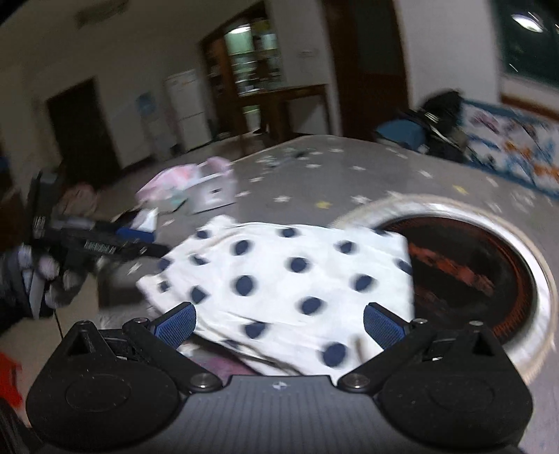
The round black cooktop @ x=489, y=272 — depth in m? No need to be exact. Just the number. -> 0.2
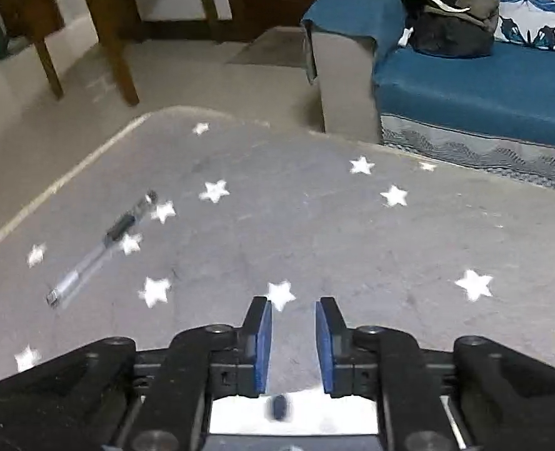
The table @ x=415, y=262 — depth in m? No need to be exact. Just the number. -> 0.3
